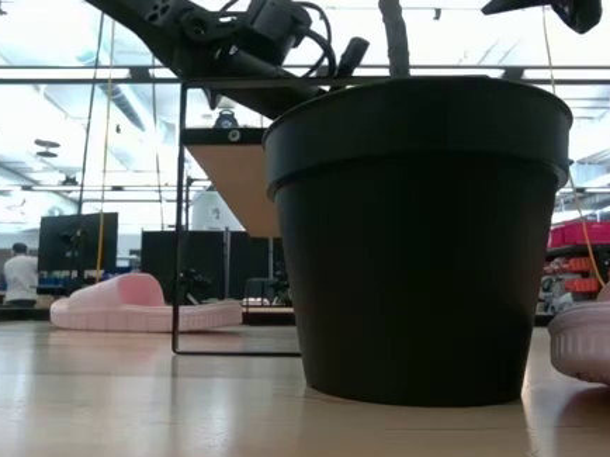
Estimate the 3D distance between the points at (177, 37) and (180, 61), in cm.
2.4
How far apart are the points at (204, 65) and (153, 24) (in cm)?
6.3
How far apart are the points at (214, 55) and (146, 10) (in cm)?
8.2
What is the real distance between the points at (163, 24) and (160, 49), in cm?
3.0
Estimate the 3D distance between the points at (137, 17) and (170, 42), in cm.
4.5
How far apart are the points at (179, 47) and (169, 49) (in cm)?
1.7
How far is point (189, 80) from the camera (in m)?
0.525
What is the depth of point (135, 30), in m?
0.495
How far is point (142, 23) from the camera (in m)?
0.478
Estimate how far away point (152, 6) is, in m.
0.482
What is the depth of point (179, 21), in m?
0.478
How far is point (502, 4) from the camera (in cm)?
48.0
